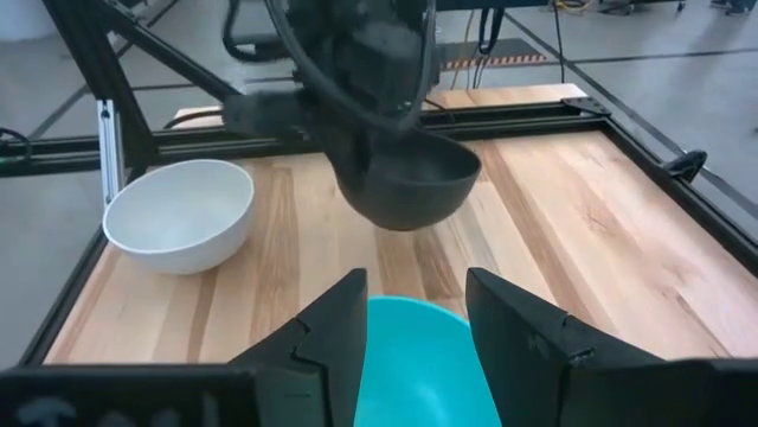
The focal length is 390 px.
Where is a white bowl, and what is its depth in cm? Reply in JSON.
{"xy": [178, 215], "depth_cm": 46.3}
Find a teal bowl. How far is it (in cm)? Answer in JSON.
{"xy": [424, 389], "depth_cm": 26.8}
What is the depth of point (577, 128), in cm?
63.6
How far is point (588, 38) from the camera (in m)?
3.421
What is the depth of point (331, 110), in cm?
27.2
